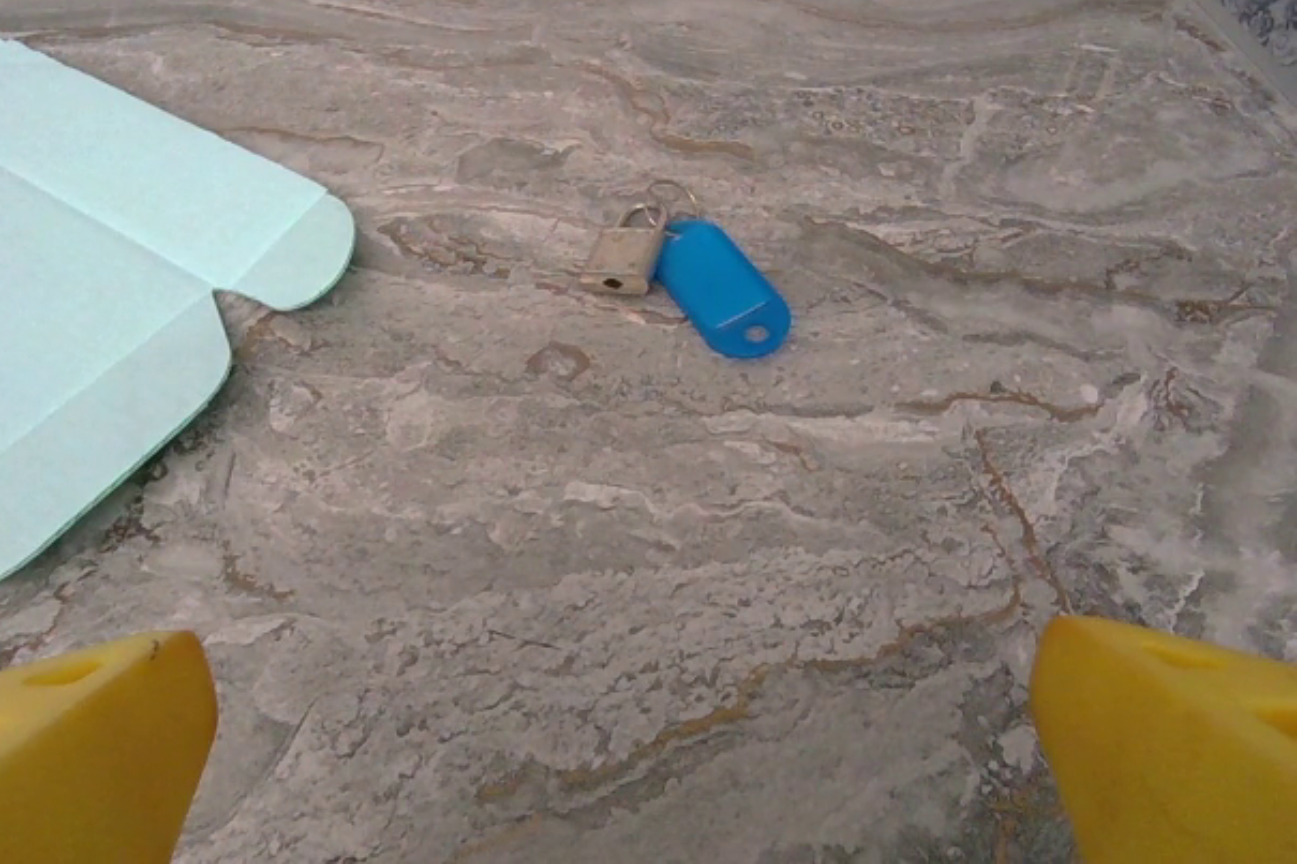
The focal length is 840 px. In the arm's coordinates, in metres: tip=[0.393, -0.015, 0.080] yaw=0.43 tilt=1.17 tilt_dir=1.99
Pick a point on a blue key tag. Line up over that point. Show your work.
Blue key tag: pixel (717, 284)
Going straight down, the gripper lands at: (623, 809)
Error right in the picture ≈ 0.025 m
Error up in the picture ≈ 0.113 m
Picture right, in the arm's axes = (cos(yaw), sin(yaw)) = (cos(0.43), sin(0.43)) = (0.909, 0.417)
Picture up, in the arm's axes = (-sin(yaw), cos(yaw)) = (-0.417, 0.909)
Move = error right × picture right + error up × picture up = 0.025 × (0.909, 0.417) + 0.113 × (-0.417, 0.909) = (-0.024, 0.113) m
New position = tip + move = (0.393, -0.015) + (-0.024, 0.113) = (0.369, 0.098) m
Distance to move = √((-0.024)² + 0.113²) = 0.116 m
Already lined up (within 0.02 m)? 0.116 ≥ 0.02, so no
